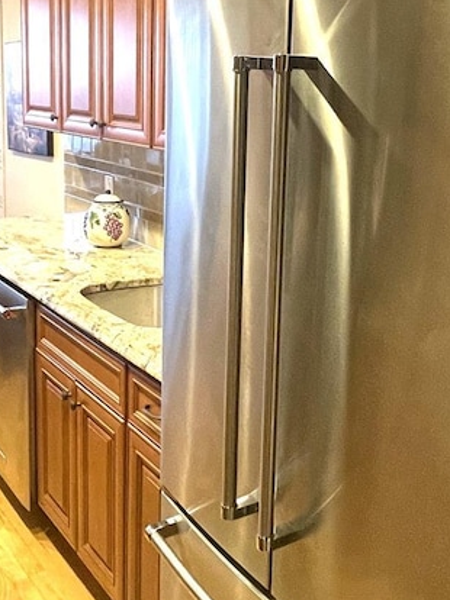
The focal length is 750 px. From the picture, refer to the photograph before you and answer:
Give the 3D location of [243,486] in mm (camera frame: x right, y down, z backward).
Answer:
(33, 333, -1413)

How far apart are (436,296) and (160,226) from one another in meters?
2.00

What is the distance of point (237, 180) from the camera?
4.08ft

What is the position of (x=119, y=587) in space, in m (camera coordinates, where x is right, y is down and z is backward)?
(-0.29, 0.79, -2.20)

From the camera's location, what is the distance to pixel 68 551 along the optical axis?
2.73 metres

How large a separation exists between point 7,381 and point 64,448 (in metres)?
0.45

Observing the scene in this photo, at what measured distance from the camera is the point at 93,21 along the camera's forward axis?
2488 mm

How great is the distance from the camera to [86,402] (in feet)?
7.31

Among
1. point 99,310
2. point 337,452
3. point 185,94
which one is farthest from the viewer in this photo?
point 99,310

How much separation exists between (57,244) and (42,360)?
2.38 ft

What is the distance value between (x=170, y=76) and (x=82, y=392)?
1084 mm

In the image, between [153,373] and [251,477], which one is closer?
[251,477]

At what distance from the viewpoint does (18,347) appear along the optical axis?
261 centimetres

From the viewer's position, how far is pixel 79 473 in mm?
2350

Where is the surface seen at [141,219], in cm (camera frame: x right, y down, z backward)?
(-33, -33, -300)

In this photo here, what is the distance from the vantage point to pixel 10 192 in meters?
4.31

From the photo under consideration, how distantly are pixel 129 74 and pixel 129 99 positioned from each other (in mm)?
78

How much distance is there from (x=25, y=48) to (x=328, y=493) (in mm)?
2489

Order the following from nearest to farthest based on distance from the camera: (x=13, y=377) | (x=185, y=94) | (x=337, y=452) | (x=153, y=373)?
(x=337, y=452) < (x=185, y=94) < (x=153, y=373) < (x=13, y=377)

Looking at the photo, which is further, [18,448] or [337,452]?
[18,448]

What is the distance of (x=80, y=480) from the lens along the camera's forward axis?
2349 mm

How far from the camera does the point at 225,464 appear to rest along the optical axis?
4.60 feet

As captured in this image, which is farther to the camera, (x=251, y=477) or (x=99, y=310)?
(x=99, y=310)
